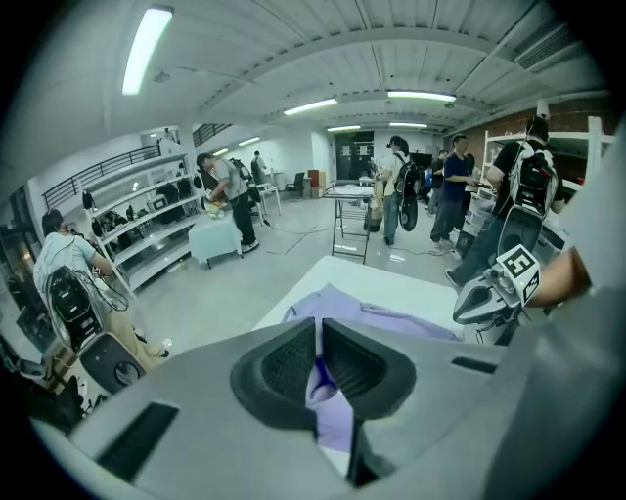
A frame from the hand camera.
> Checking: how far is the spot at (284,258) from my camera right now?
214.5 centimetres.
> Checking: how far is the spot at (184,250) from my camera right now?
218.1 centimetres.
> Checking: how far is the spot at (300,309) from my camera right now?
44.4 centimetres.
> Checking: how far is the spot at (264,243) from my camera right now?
253.8 centimetres.
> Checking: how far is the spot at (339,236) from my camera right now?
257.3 centimetres.
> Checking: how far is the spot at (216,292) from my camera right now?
158.7 centimetres.
